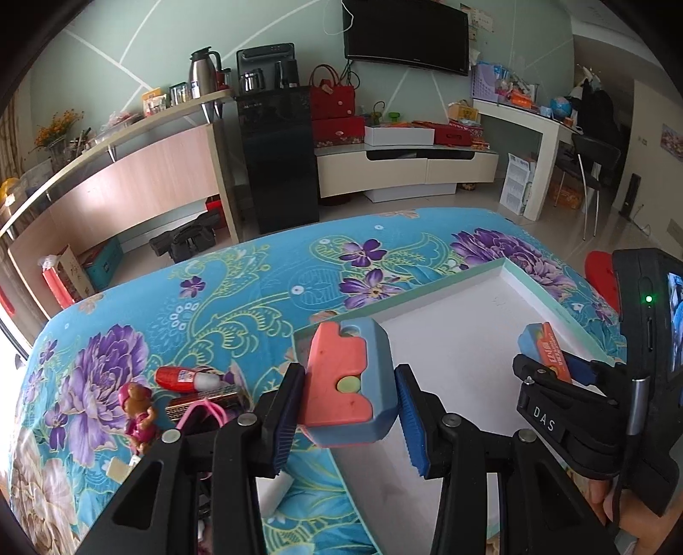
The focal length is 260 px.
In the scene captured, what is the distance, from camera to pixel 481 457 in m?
0.06

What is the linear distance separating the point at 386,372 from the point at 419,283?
0.758 ft

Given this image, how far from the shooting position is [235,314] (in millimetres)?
292

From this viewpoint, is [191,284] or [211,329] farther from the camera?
[191,284]

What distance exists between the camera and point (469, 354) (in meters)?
0.24

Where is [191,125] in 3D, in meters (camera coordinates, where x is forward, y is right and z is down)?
(1.026, -0.868, -0.979)

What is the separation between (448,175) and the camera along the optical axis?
4.697ft

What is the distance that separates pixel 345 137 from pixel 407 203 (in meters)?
0.54

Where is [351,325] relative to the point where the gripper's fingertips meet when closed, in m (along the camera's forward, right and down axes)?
(0.003, 0.003, -0.022)

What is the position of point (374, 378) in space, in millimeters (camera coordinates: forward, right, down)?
(104, 11, 32)

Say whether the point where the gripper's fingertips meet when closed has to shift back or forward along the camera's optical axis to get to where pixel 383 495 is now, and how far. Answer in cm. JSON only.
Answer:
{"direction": "forward", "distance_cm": 2.6}

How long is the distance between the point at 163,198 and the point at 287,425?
1.49 meters

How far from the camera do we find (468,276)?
0.29 meters

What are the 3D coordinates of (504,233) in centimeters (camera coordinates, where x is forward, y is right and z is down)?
(40.4, 28.8, -12.4)

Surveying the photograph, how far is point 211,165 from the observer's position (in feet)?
3.53

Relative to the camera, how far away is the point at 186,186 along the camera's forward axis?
1084 mm

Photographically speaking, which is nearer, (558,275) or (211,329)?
(211,329)

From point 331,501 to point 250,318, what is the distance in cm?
21.2

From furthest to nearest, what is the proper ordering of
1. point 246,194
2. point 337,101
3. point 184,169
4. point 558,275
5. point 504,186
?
point 504,186 > point 246,194 > point 337,101 > point 184,169 > point 558,275

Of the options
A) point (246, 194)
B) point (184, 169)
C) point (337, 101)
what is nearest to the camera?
point (184, 169)

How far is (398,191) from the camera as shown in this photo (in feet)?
4.79

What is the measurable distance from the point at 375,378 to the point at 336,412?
2.1 centimetres

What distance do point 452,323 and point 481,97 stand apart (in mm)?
2058

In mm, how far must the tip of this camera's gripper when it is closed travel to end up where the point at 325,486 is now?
113

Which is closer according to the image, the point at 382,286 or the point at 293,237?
the point at 382,286

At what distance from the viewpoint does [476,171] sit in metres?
1.48

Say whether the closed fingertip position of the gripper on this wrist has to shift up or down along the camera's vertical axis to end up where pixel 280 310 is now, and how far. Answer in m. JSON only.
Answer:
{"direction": "up", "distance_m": 0.024}
